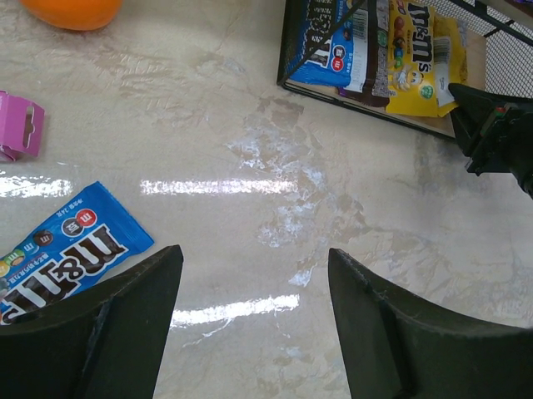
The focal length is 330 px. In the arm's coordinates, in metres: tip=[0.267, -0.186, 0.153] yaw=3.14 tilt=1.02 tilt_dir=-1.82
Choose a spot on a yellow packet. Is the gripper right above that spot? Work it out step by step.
Yellow packet: at (411, 75)
Spot straight below the gripper: (198, 250)
Offset right in the image ≈ 0.222 m
Offset up in the image ≈ 0.191 m
Image right, in the arm's axes = (cos(yaw), sin(yaw)) = (cos(3.14), sin(3.14)) = (-1.000, 0.002)
Image up, in the arm's axes = (-sin(yaw), cos(yaw)) = (-0.002, -1.000)
Move = offset right * image right + offset up * image up = 0.222 * (-1.000, 0.002) + 0.191 * (-0.002, -1.000) = (-0.222, -0.191) m
Target = tip + move = (0.267, -0.186) + (-0.222, -0.191) = (0.045, -0.377) m
Length of the move = sqrt((-0.222)^2 + (-0.191)^2) = 0.293 m
Lined up (within 0.02 m)? 0.293 >= 0.02, so no
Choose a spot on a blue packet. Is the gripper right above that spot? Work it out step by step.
Blue packet: at (92, 234)
Spot straight below the gripper: (198, 250)
Offset right in the image ≈ -0.080 m
Offset up in the image ≈ 0.012 m
Image right, in the arm's axes = (cos(yaw), sin(yaw)) = (cos(3.14), sin(3.14)) = (-1.000, 0.002)
Image up, in the arm's axes = (-sin(yaw), cos(yaw)) = (-0.002, -1.000)
Move = offset right * image right + offset up * image up = -0.080 * (-1.000, 0.002) + 0.012 * (-0.002, -1.000) = (0.080, -0.012) m
Target = tip + move = (0.267, -0.186) + (0.080, -0.012) = (0.347, -0.198) m
Length of the move = sqrt(0.080^2 + (-0.012)^2) = 0.081 m
Lined up (within 0.02 m)? 0.081 >= 0.02, so no
